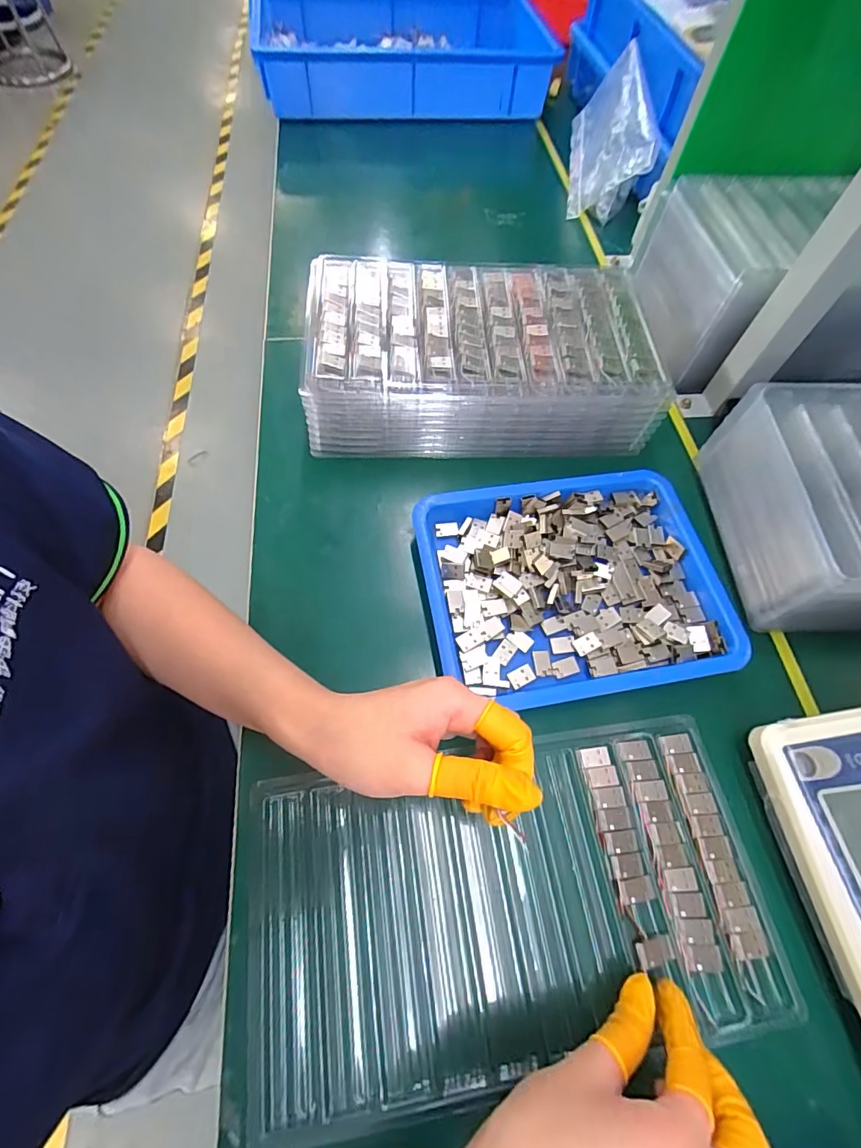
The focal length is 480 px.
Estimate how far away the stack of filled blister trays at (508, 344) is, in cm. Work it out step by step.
Endpoints: (300, 375), (671, 389)
Physical span ≈ 33.3 cm
Apparent span = √((671 − 300)² + (389 − 375)²) = 371 px
Distance from the camera = focal length × physical span ÷ apparent span = 480 × 33.3 ÷ 371 = 43.1 cm
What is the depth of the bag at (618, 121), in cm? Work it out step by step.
Endpoints: (630, 41), (620, 210)
Physical span ≈ 20.8 cm
Apparent span = √((630 − 620)² + (210 − 41)²) = 169 px
Distance from the camera = focal length × physical span ÷ apparent span = 480 × 20.8 ÷ 169 = 59.1 cm
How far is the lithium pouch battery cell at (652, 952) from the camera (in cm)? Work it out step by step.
Endpoints: (636, 954), (675, 954)
Physical span ≈ 2.2 cm
Apparent span = 675 − 636 = 39 px
Distance from the camera = focal length × physical span ÷ apparent span = 480 × 2.2 ÷ 39 = 27.1 cm
